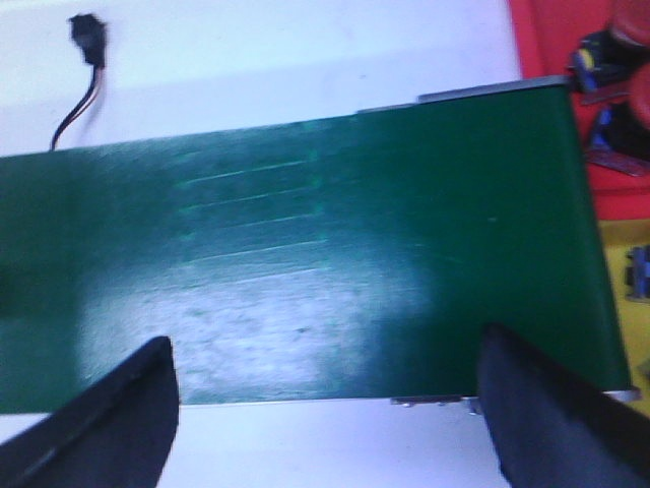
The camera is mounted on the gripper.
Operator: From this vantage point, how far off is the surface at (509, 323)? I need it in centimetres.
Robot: 23.5 centimeters
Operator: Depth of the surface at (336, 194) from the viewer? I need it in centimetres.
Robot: 25.8 centimeters
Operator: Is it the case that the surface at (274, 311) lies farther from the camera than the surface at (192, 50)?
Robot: no
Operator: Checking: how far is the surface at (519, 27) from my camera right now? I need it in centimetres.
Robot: 30.8 centimeters
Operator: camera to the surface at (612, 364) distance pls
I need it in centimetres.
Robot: 22.5 centimeters
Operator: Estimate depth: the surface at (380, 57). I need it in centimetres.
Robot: 34.5 centimeters
